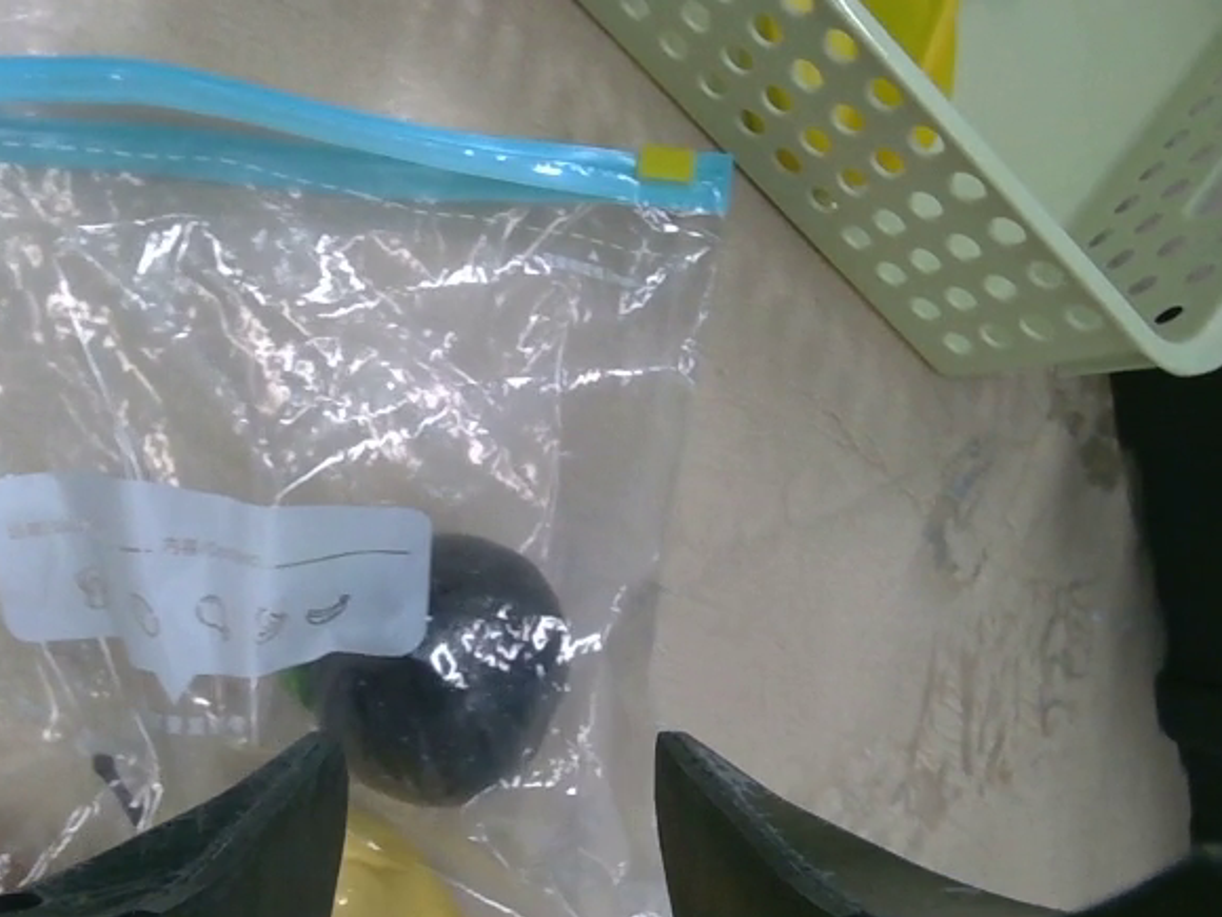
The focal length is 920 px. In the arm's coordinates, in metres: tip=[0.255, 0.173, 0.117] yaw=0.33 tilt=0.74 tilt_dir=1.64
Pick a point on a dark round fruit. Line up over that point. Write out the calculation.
Dark round fruit: pixel (435, 715)
Going straight down, the gripper lands at: (444, 677)
Gap right in the picture ≈ -0.003 m
Gap up in the picture ≈ -0.008 m
Picture right, in the arm's axes = (cos(yaw), sin(yaw)) = (cos(0.33), sin(0.33)) = (0.946, 0.324)
Picture up, in the arm's axes = (-sin(yaw), cos(yaw)) = (-0.324, 0.946)
Move = gap right * picture right + gap up * picture up = -0.003 * (0.946, 0.324) + (-0.008) * (-0.324, 0.946) = (0.000, -0.009) m
New position = tip + move = (0.255, 0.173) + (0.000, -0.009) = (0.255, 0.164) m
Distance to move = sqrt(0.000^2 + (-0.009)^2) = 0.009 m
Lined up to begin with (within 0.02 m)? 0.009 < 0.02, so yes
